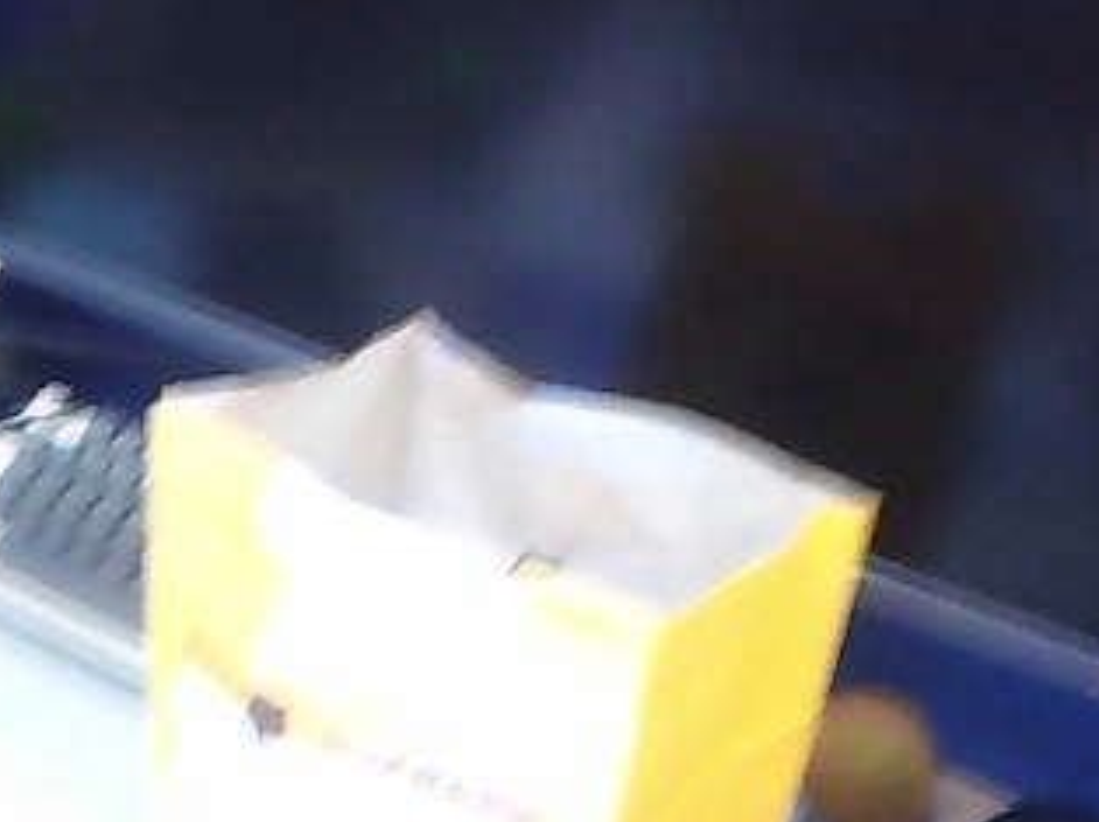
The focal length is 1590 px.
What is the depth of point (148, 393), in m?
0.888
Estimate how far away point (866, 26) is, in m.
0.536
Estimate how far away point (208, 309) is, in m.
0.696
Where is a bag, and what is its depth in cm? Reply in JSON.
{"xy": [495, 641], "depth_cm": 36.1}
